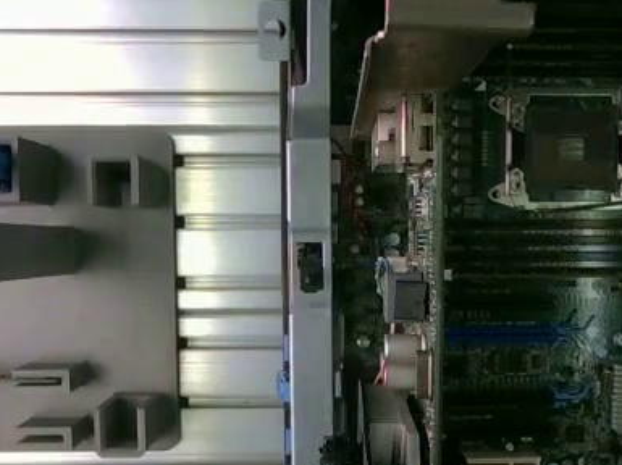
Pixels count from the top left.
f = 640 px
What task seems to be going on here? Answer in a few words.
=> Assembling or servicing a computer
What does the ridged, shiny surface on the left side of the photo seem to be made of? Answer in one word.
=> Metal
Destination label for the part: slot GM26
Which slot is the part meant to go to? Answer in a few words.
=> Slot GM26
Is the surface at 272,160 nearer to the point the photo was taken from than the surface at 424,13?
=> No
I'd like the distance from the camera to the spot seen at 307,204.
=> Approximately 9.9 inches
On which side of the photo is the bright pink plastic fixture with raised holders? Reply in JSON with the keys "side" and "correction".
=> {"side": "left", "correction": "The fixture with raised holders is grey, not bright pink."}
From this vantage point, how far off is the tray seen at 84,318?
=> Approximately 16.6 inches
